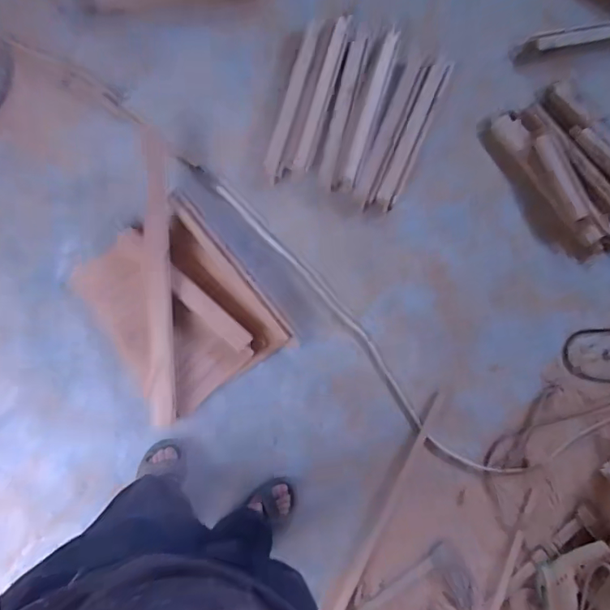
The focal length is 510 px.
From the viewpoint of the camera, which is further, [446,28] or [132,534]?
[446,28]

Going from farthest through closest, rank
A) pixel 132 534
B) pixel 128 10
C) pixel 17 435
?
pixel 128 10 > pixel 17 435 > pixel 132 534

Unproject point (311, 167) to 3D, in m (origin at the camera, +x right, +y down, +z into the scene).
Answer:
(0.017, -0.381, 1.402)

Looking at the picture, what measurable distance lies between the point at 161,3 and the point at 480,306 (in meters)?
1.24

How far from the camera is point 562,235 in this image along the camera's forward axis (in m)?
1.44

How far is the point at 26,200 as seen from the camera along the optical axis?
138.0 cm

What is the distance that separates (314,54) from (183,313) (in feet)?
2.70

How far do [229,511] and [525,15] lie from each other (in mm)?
1635

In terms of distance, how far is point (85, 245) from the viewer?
136.4 cm

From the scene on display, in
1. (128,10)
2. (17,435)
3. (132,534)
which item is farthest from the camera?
(128,10)

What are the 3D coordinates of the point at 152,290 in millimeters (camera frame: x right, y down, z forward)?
(-386, -36, 1285)

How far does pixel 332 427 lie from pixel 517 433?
0.50m

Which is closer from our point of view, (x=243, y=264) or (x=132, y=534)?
(x=132, y=534)

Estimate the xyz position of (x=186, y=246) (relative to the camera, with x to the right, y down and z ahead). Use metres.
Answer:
(-0.315, -0.156, 1.340)

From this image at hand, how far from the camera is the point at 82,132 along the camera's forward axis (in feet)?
4.65

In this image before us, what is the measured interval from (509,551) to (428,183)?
0.99 metres

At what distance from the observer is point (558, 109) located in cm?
145.3

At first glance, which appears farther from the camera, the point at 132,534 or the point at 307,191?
the point at 307,191

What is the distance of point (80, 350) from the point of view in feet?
4.28

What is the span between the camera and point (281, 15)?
1421mm

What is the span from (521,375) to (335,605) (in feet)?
2.50

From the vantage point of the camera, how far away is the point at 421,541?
127.8 cm

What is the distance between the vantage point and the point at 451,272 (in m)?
1.40
